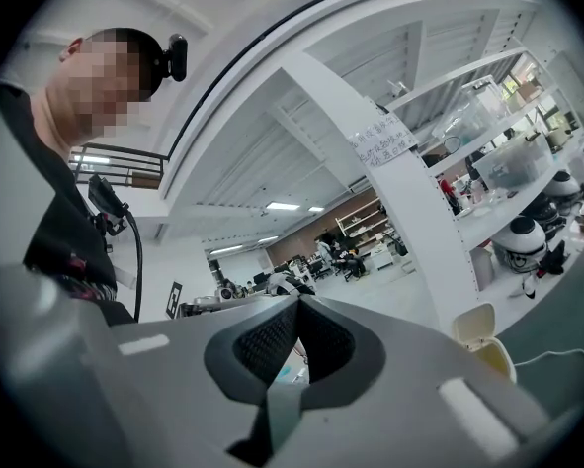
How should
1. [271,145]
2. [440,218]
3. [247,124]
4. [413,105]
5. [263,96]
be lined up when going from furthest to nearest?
[271,145], [247,124], [263,96], [413,105], [440,218]

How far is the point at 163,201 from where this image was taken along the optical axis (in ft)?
6.359

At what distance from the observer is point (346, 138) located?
65.0cm

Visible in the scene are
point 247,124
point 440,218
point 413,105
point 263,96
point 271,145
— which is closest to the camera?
point 440,218

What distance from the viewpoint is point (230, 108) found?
107.2cm

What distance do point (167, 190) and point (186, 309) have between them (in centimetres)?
255.4

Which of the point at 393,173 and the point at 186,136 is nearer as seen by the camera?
the point at 393,173

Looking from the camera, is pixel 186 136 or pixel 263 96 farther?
pixel 186 136

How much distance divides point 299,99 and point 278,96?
54.8 cm

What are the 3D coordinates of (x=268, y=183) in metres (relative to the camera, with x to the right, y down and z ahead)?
(-0.506, -1.054, 3.019)

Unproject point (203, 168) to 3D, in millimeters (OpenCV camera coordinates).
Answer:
(-1074, -763, 1561)

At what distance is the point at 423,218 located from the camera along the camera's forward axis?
0.523 meters

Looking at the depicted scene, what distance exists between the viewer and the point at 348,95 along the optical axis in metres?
0.603

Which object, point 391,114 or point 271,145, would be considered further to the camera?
point 271,145

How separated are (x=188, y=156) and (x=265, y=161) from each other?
3.902 feet

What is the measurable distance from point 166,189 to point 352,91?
255.4 centimetres

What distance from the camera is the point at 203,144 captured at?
131.7 cm

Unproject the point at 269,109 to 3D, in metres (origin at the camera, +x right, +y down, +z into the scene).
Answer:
(-0.256, -1.283, 1.258)

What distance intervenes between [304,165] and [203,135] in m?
2.092

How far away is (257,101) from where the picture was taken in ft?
3.423

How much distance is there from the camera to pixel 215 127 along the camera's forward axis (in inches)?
46.89

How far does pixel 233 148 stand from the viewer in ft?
5.741

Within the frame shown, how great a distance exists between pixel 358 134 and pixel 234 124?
1.195 meters
